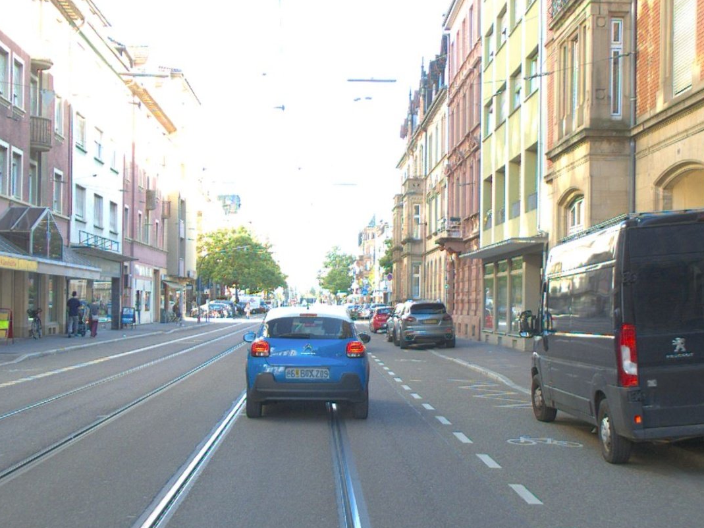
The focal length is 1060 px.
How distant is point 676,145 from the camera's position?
2100 centimetres

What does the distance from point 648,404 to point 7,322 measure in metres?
28.7

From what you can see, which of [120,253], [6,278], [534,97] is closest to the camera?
[534,97]

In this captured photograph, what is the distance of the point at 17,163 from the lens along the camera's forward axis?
130 feet

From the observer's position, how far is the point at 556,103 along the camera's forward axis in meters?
26.8

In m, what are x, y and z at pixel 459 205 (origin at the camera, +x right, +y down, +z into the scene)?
(5.35, -2.81, 53.27)

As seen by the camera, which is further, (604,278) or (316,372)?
(316,372)

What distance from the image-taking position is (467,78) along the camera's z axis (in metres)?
49.1

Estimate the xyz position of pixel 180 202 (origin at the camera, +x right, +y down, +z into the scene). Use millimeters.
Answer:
(-12677, -4310, 78685)

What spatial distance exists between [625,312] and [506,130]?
2856cm

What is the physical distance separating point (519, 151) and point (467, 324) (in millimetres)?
13739

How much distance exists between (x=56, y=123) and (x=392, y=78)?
16319 mm

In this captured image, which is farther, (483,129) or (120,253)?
(120,253)

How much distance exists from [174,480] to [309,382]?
15.0ft

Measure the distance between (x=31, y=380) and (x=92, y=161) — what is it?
31.7m

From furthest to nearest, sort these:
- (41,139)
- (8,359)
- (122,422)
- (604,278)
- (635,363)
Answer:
(41,139), (8,359), (122,422), (604,278), (635,363)

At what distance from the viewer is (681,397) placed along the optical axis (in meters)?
10.4

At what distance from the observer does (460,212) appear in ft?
171

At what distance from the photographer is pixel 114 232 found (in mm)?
57885

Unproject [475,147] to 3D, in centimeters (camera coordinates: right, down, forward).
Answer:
(530, -478, 4606)

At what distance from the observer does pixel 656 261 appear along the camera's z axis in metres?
10.5

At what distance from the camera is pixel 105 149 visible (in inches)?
2170

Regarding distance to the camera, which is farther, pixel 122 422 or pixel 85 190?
pixel 85 190
